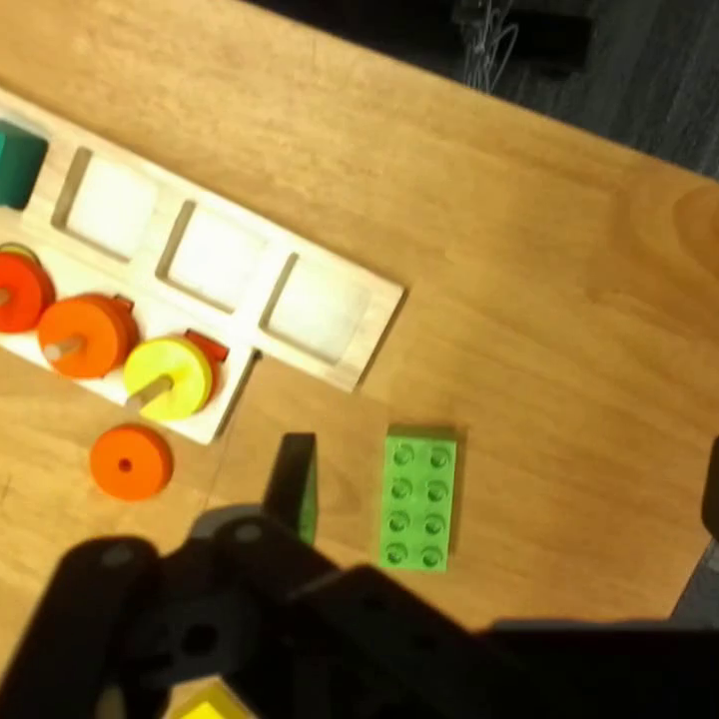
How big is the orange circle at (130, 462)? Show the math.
Actual size ≈ 3.9 cm
Endpoints: (90, 462), (172, 462)
Size in pixels = 172 − 90 = 82 px
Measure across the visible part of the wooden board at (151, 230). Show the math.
Actual size ≈ 5.4 cm
Endpoints: (124, 284), (180, 176)
Size in pixels = √((180 − 124)² + (284 − 176)²) = 122 px
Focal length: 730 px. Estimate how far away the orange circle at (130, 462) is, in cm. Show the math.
Depth = focal length × actual size ÷ size in pixels = 730 × 3.9 ÷ 82 = 34.7 cm
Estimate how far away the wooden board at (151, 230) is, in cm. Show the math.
Depth = focal length × actual size ÷ size in pixels = 730 × 5.4 ÷ 122 = 32.3 cm
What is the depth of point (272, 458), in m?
0.352
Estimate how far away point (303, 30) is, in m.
0.308
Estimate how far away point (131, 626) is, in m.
0.096
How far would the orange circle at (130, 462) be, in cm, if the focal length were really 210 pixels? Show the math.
Depth = focal length × actual size ÷ size in pixels = 210 × 3.9 ÷ 82 = 10.0 cm
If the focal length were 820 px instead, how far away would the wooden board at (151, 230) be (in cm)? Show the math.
Depth = focal length × actual size ÷ size in pixels = 820 × 5.4 ÷ 122 = 36.3 cm
